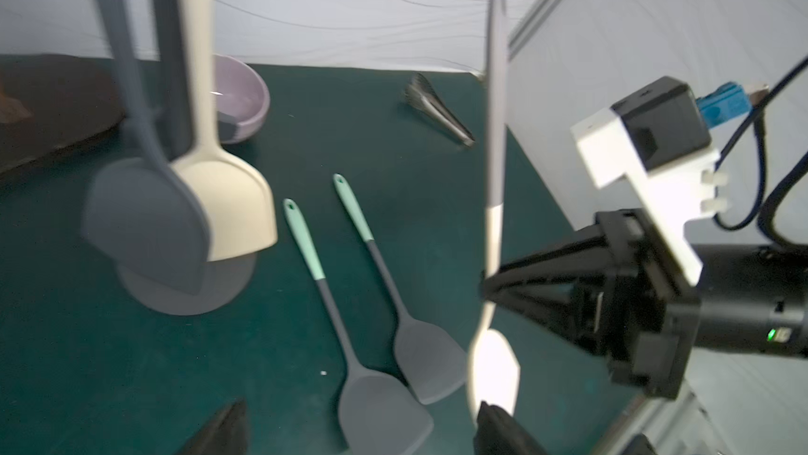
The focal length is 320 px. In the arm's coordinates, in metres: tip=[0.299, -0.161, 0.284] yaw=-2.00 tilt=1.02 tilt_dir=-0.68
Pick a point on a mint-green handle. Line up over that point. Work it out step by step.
Mint-green handle: at (343, 188)
Going straight down, the gripper lands at: (257, 429)
Offset right in the picture ≈ 0.076 m
Offset up in the picture ≈ 0.295 m
Picture right, in the arm's axes = (cos(yaw), sin(yaw)) = (cos(-2.00), sin(-2.00)) = (-0.416, -0.909)
Picture up, in the arm's axes = (-sin(yaw), cos(yaw)) = (0.909, -0.416)
Move = offset right × picture right + offset up × picture up = 0.076 × (-0.416, -0.909) + 0.295 × (0.909, -0.416) = (0.237, -0.192) m
Target = tip + move = (0.299, -0.161) + (0.237, -0.192) = (0.536, -0.353) m
Distance to move = √(0.237² + (-0.192)²) = 0.305 m
Lined up already (within 0.02 m)? 0.305 ≥ 0.02, so no
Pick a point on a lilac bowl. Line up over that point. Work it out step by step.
Lilac bowl: at (242, 98)
Going straight down, the gripper lands at: (257, 429)
Offset right in the picture ≈ -0.083 m
Offset up in the picture ≈ 0.370 m
Picture right, in the arm's axes = (cos(yaw), sin(yaw)) = (cos(-2.00), sin(-2.00)) = (-0.416, -0.909)
Picture up, in the arm's axes = (-sin(yaw), cos(yaw)) = (0.909, -0.416)
Move = offset right × picture right + offset up × picture up = -0.083 × (-0.416, -0.909) + 0.370 × (0.909, -0.416) = (0.371, -0.078) m
Target = tip + move = (0.299, -0.161) + (0.371, -0.078) = (0.670, -0.239) m
Distance to move = √(0.371² + (-0.078)²) = 0.379 m
Lined up already (within 0.02 m)? 0.379 ≥ 0.02, so no
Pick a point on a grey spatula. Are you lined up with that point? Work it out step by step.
Grey spatula: at (387, 424)
Going straight down, the gripper lands at: (257, 429)
Offset right in the picture ≈ 0.130 m
Offset up in the picture ≈ 0.005 m
Picture right, in the arm's axes = (cos(yaw), sin(yaw)) = (cos(-2.00), sin(-2.00)) = (-0.416, -0.909)
Picture up, in the arm's axes = (-sin(yaw), cos(yaw)) = (0.909, -0.416)
Move = offset right × picture right + offset up × picture up = 0.130 × (-0.416, -0.909) + 0.005 × (0.909, -0.416) = (-0.050, -0.120) m
Target = tip + move = (0.299, -0.161) + (-0.050, -0.120) = (0.249, -0.281) m
Distance to move = √((-0.050)² + (-0.120)²) = 0.130 m
Lined up (within 0.02 m)? 0.130 ≥ 0.02, so no
